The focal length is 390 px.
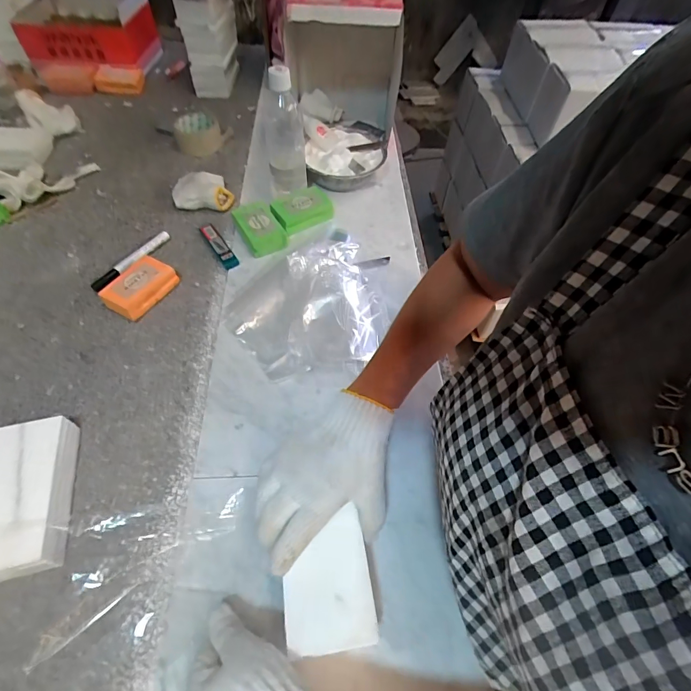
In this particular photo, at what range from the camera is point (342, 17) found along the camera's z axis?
0.624 m

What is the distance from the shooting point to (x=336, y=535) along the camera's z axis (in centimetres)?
35.1

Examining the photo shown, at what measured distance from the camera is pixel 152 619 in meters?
0.375

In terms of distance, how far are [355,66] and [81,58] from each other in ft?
2.327

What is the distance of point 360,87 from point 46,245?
685mm

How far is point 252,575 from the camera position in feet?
1.278

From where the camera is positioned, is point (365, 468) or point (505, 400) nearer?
point (505, 400)

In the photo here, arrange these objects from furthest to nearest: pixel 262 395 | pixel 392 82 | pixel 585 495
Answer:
pixel 392 82
pixel 262 395
pixel 585 495

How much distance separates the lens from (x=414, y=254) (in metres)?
0.657

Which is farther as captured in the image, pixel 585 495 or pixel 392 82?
pixel 392 82

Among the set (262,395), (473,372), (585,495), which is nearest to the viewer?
(585,495)

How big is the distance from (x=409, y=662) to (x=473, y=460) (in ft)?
0.844

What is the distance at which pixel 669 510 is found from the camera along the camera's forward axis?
15.5cm

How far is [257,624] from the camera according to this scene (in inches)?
14.07

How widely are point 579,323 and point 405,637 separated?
0.338m

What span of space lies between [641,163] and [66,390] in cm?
61.3

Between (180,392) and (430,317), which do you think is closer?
(430,317)

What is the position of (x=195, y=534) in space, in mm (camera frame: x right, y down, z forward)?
(-156, 197, 408)

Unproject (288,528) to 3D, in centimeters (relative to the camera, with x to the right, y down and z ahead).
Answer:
(-4.8, 15.5, 33.2)

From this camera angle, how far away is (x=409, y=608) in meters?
0.379

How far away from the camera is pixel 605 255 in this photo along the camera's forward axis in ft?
0.628

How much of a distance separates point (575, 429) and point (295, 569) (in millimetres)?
264

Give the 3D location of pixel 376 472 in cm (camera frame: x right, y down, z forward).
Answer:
(2.8, 11.7, 36.1)
